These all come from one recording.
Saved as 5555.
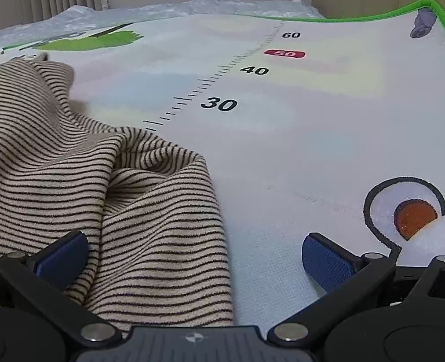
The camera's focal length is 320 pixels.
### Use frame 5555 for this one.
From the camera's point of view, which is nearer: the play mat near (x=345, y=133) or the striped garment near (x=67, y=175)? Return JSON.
{"answer": "striped garment"}

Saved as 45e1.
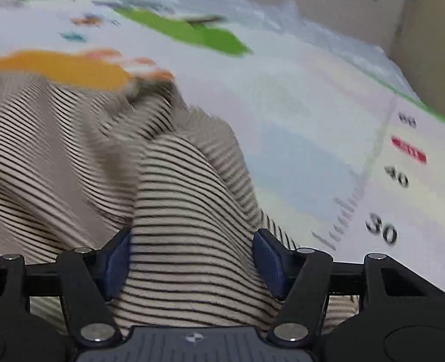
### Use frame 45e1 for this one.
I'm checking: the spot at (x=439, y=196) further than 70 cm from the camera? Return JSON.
{"answer": false}

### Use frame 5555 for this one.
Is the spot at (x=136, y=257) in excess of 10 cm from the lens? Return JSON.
{"answer": true}

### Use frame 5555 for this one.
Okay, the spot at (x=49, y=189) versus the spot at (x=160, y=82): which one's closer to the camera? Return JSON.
{"answer": "spot at (x=49, y=189)"}

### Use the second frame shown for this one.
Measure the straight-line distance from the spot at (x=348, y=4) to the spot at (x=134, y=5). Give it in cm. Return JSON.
{"answer_cm": 166.6}

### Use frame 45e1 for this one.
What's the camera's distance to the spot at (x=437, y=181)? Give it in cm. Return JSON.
{"answer_cm": 32.8}

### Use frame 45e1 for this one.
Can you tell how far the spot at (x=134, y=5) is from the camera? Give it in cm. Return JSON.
{"answer_cm": 59.0}

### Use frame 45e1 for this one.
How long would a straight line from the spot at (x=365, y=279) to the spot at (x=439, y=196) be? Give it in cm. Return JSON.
{"answer_cm": 30.3}

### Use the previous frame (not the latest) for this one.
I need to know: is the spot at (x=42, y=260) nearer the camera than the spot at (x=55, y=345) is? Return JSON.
{"answer": false}

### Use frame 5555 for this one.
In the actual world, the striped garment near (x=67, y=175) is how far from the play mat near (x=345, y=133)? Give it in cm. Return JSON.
{"answer_cm": 19.6}

